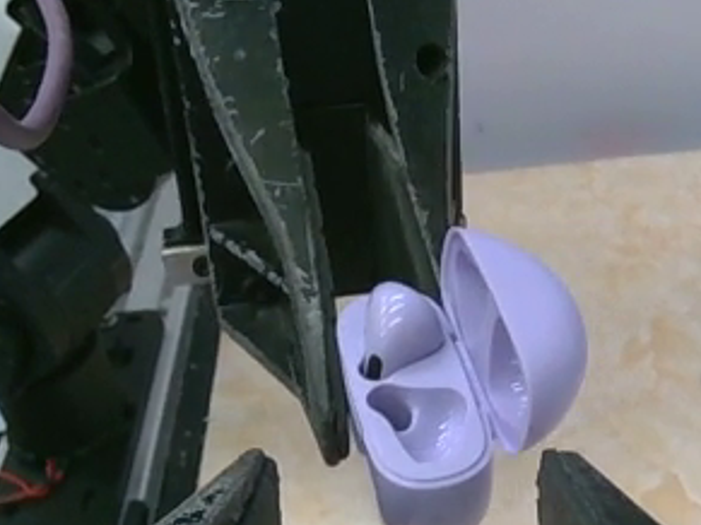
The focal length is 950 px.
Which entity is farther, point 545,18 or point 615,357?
point 545,18

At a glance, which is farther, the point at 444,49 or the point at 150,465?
the point at 150,465

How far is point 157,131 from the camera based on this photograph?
33.1cm

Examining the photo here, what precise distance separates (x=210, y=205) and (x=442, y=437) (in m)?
0.095

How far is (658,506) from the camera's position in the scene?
448 mm

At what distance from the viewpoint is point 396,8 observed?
20.5 cm

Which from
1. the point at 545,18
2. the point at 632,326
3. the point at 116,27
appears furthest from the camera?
the point at 545,18

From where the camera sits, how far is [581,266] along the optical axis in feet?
1.996

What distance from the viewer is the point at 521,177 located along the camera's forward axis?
2.303 ft

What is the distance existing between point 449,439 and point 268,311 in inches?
3.15

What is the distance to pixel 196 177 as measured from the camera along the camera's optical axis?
0.732 ft

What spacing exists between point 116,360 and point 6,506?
0.112 metres

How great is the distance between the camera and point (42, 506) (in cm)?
49.3

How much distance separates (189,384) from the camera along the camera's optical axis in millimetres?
576

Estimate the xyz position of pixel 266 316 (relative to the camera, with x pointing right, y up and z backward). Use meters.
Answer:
(-0.019, -0.013, -0.221)

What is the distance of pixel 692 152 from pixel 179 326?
0.396 m

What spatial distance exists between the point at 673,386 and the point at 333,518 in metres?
0.203

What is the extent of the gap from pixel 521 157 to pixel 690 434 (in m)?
0.353

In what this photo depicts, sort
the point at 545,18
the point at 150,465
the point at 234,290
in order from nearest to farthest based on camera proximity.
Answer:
the point at 234,290
the point at 150,465
the point at 545,18

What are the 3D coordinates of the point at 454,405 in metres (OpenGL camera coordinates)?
(0.017, -0.024, -0.155)

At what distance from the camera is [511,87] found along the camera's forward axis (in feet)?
2.458

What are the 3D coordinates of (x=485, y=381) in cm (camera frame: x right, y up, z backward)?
(2.2, -2.0, -15.4)

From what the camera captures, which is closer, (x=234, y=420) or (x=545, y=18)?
(x=234, y=420)
